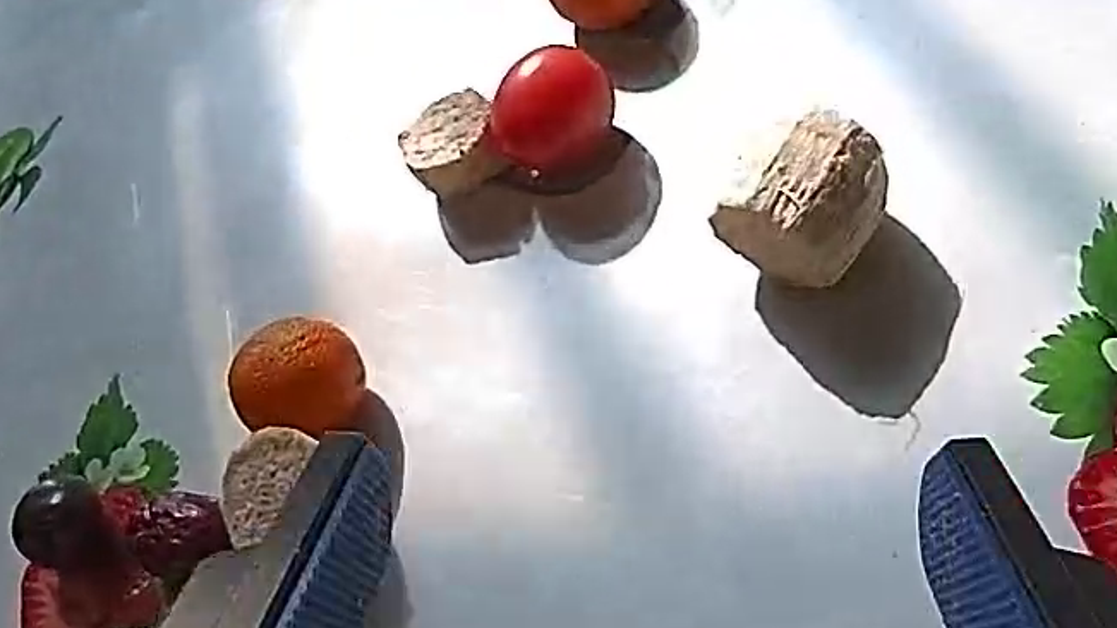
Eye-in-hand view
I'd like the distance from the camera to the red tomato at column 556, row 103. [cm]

25.2

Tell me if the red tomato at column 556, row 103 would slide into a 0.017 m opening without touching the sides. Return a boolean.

False

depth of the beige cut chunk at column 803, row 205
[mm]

202

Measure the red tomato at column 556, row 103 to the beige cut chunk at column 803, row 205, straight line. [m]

0.076

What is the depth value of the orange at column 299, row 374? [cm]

22.5

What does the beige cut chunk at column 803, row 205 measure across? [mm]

29

